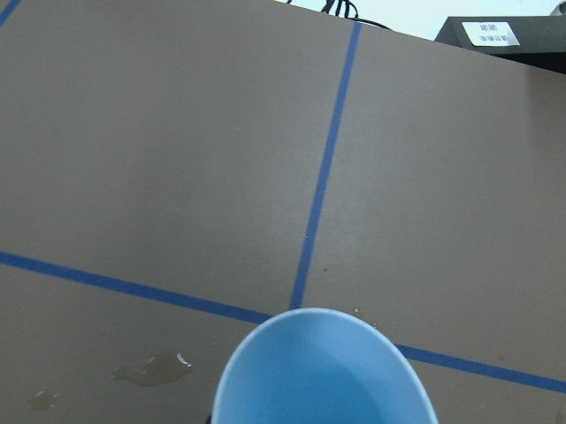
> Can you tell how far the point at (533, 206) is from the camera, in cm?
Somewhere near 43.1 cm.
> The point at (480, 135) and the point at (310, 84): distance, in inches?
Roughly 8.0 in.
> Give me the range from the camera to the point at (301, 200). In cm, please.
That's 40.4 cm.
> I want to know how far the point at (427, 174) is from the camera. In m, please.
Its depth is about 0.434 m.
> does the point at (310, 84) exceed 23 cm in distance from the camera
yes
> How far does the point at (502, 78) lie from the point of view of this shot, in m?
The point at (502, 78) sits about 0.506 m away.
